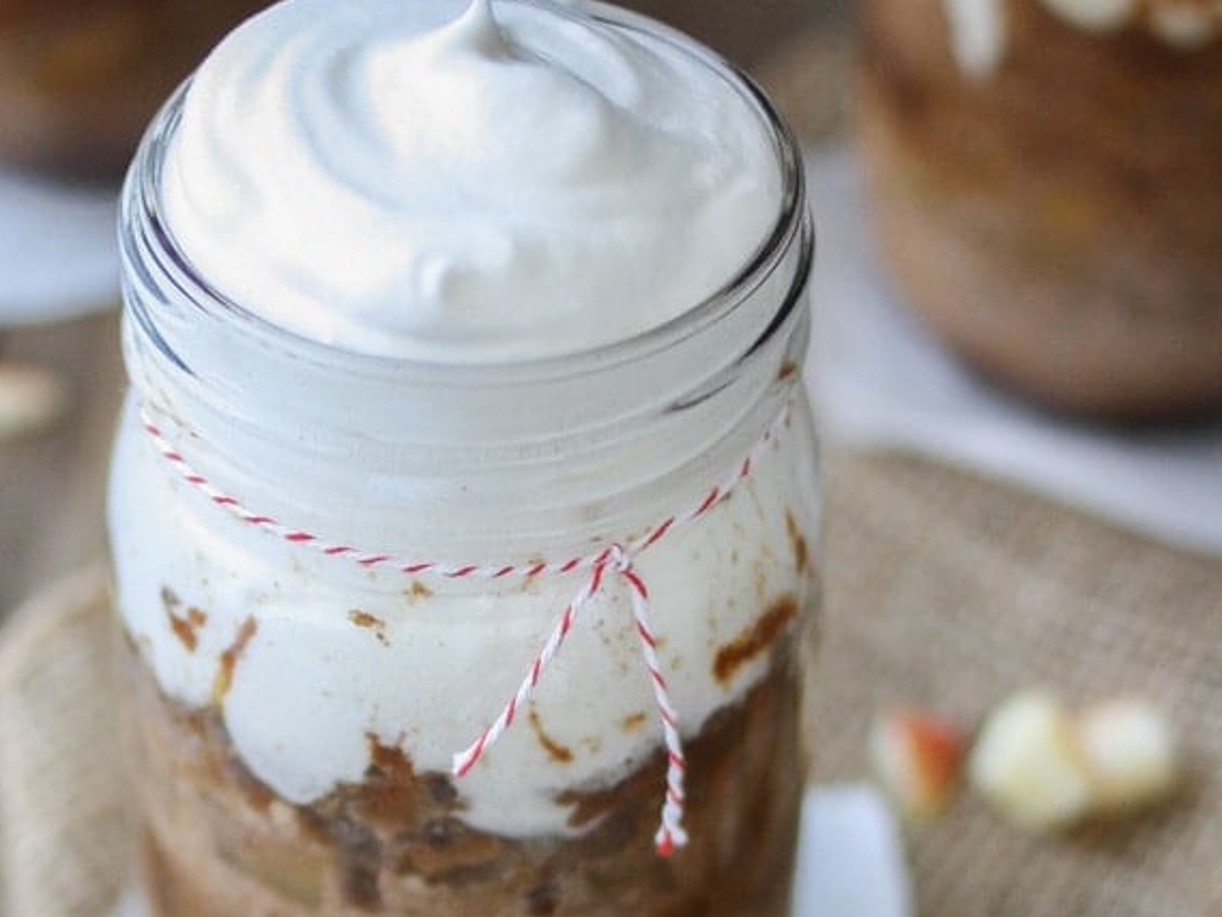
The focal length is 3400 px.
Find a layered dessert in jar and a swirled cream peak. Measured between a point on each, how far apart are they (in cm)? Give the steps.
Layered dessert in jar: at (462, 591), depth ≈ 38.5 cm
Swirled cream peak: at (462, 168), depth ≈ 37.4 cm
Offset across the image ≈ 4.6 cm
Depth offset = 38.5 - 37.4 = 1.1 cm
Straight-line distance = √(offset across the image² + depth offset²) = √(4.6² + 1.1²) = 4.7 cm
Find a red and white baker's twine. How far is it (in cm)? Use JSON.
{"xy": [529, 570], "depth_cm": 38.4}
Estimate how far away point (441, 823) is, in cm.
40.0
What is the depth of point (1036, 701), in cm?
53.4
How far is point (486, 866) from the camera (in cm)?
40.5
